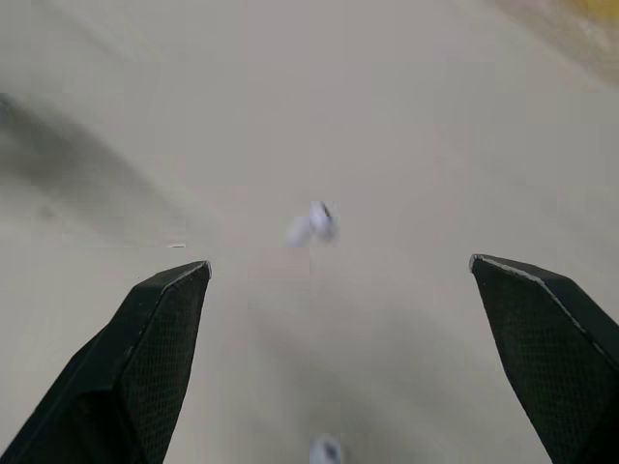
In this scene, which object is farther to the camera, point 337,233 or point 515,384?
point 337,233

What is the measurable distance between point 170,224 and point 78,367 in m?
0.16

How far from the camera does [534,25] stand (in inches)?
12.65

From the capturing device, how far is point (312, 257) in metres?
0.21

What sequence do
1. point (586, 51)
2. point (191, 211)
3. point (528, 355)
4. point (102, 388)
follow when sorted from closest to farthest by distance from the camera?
1. point (102, 388)
2. point (528, 355)
3. point (191, 211)
4. point (586, 51)

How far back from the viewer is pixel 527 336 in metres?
0.08

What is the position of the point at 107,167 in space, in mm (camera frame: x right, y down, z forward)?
(-119, -39, 219)

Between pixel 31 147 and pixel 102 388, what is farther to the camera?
pixel 31 147

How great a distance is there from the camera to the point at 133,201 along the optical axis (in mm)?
213

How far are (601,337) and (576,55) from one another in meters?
0.35

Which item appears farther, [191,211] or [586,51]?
[586,51]

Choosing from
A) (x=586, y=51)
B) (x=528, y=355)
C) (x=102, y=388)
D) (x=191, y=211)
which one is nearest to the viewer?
(x=102, y=388)

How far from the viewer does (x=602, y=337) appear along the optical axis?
60 millimetres

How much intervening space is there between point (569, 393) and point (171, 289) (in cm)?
7.6

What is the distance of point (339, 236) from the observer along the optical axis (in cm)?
21.9

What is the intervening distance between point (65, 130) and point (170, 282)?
0.664 ft

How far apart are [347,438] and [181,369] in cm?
9.7

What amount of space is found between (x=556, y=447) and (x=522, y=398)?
0.47 inches

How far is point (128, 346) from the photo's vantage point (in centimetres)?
6.1

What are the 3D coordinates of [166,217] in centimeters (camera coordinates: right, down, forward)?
(-8.1, -0.9, 21.0)

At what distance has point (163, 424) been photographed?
71mm

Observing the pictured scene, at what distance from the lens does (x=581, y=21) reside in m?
0.32

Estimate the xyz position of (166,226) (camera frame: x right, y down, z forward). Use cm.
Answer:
(-8.0, -0.5, 20.8)
